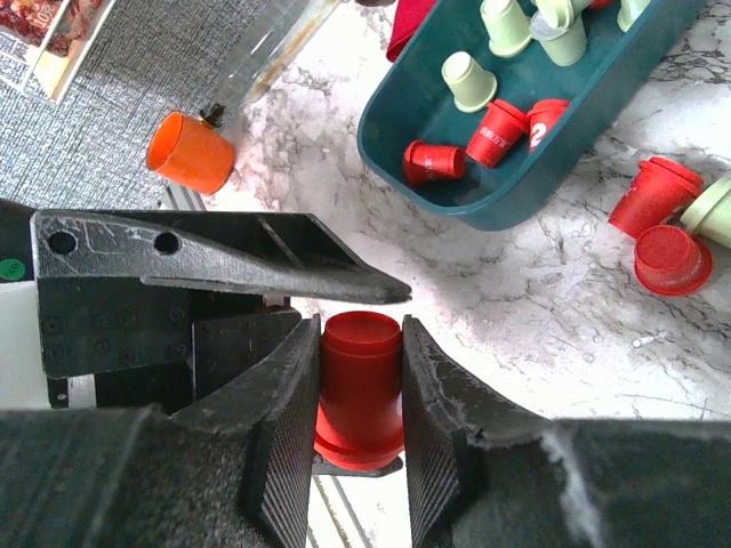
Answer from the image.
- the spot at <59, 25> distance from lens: 47.4 cm
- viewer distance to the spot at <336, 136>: 48.5 cm
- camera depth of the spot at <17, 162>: 60.4 cm
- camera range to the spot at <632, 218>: 25.1 cm
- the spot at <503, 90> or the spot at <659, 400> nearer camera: the spot at <659, 400>
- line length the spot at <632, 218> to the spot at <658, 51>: 11.1 cm
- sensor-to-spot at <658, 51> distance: 27.2 cm
